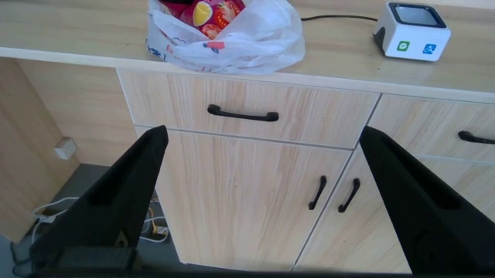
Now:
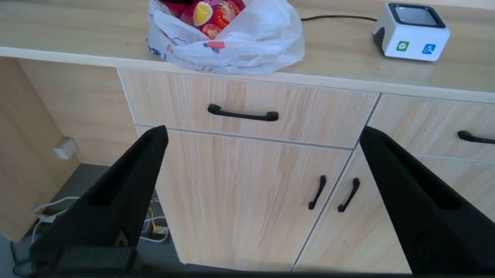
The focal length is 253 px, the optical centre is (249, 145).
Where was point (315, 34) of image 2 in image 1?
[316, 34]
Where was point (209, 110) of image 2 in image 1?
[209, 110]
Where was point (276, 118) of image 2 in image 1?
[276, 118]
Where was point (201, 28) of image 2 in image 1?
[201, 28]
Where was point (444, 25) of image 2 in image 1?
[444, 25]
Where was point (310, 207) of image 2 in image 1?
[310, 207]
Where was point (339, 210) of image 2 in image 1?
[340, 210]
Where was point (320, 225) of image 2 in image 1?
[320, 225]
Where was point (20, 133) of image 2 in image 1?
[19, 133]
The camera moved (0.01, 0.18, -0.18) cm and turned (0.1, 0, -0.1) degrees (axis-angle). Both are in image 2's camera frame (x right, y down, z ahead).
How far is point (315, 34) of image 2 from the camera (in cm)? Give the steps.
In image 1: (316, 34)
Lens distortion: small
With the camera's turn undone = (316, 34) rotated by (-0.1, 0, 0.1) degrees = (316, 35)
Shift in x = 316 − 315 = 1 px, too small to triangulate
Depth by eye ≈ 53.4 cm
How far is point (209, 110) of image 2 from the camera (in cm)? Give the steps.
In image 1: (209, 110)
Lens distortion: small
With the camera's turn undone = (209, 110) rotated by (-0.1, 0, 0.1) degrees = (209, 110)
Shift in x = 209 − 209 = 0 px, too small to triangulate
Depth by eye ≈ 46.2 cm
